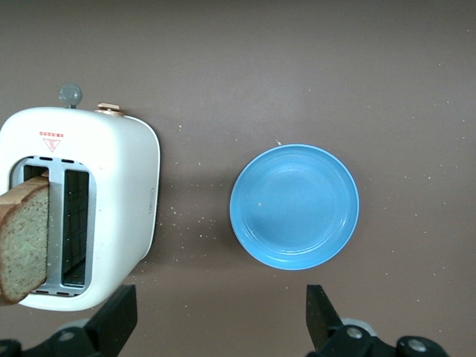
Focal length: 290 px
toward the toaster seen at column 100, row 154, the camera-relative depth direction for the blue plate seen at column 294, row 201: closer
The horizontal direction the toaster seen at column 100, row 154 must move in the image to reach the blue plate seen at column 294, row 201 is right.
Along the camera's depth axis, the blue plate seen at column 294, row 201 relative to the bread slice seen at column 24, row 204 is farther.
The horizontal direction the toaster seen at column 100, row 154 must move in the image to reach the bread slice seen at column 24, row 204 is left.
